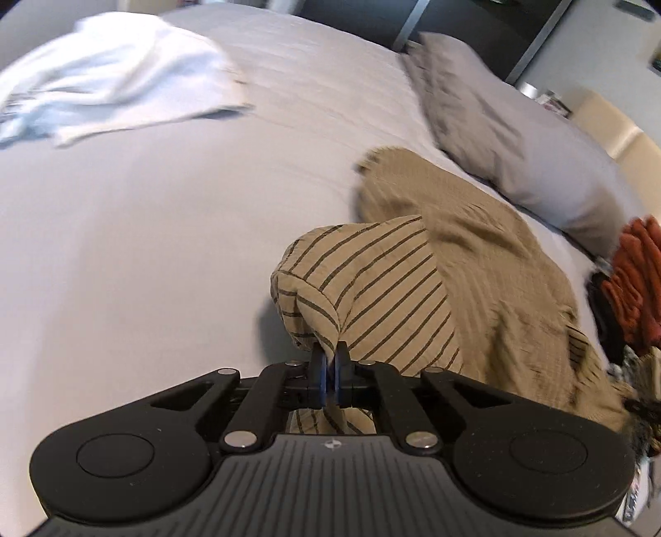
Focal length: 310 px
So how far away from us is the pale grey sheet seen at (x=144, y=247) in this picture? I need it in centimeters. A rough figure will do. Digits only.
22

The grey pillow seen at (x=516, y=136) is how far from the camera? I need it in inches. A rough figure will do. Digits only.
22

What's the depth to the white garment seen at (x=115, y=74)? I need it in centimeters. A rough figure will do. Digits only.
23

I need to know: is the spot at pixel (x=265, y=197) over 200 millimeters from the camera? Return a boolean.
true

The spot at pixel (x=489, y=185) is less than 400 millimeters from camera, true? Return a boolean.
false

